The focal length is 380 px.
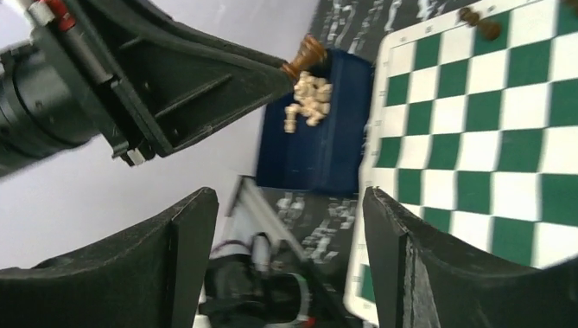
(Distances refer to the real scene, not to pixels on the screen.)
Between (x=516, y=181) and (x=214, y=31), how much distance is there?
20.09 inches

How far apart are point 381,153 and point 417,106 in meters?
0.07

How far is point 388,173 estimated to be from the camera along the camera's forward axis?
415 millimetres

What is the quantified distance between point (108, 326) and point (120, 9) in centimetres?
16.6

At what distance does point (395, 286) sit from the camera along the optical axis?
0.325ft

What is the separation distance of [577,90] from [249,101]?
0.793 feet

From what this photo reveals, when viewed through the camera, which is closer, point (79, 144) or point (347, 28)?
point (79, 144)

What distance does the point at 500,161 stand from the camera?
1.005 feet

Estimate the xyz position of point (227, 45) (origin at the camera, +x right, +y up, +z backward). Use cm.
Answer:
(-3.6, 7.0, -22.0)

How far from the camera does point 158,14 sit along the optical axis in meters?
0.21

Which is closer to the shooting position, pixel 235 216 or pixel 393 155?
pixel 393 155

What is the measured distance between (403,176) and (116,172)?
48.9cm

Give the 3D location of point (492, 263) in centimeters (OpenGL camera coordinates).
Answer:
(3.9, -1.9, -7.0)

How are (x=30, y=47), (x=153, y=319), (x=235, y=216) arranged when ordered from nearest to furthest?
(x=153, y=319)
(x=30, y=47)
(x=235, y=216)

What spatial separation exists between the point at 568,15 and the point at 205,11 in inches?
19.75

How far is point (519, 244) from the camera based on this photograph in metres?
0.28

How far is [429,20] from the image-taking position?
0.40 m

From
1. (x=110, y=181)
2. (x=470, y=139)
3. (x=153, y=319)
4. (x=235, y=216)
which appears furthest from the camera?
(x=235, y=216)

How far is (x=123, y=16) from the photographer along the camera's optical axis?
0.18 meters

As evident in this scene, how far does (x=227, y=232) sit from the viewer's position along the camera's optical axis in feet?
2.59

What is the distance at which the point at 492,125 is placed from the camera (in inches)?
12.50

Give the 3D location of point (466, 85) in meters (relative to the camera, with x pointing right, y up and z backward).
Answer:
(0.169, 0.075, -0.347)

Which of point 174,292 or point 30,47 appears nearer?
point 174,292
